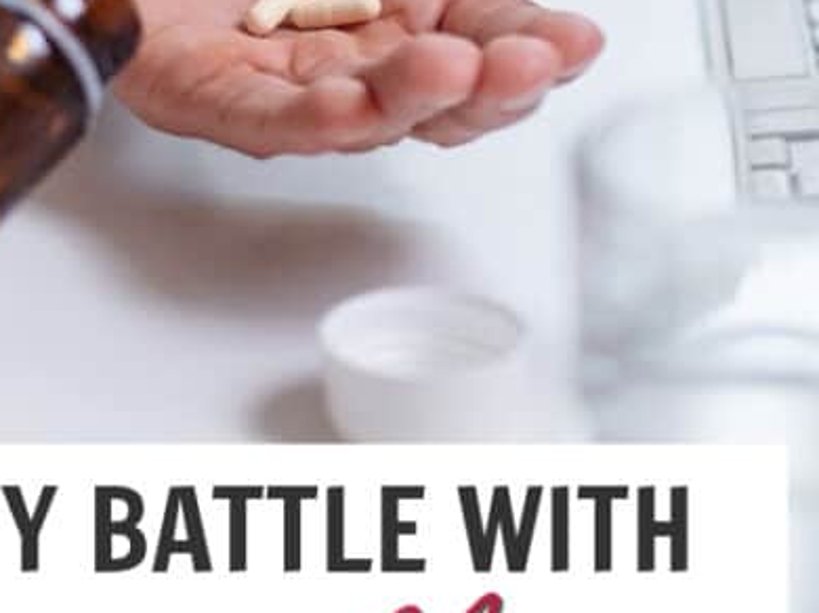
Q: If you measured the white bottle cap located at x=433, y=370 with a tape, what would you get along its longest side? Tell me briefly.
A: It's about 5 centimeters long.
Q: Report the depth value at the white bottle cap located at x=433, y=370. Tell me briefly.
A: Roughly 74 centimeters.
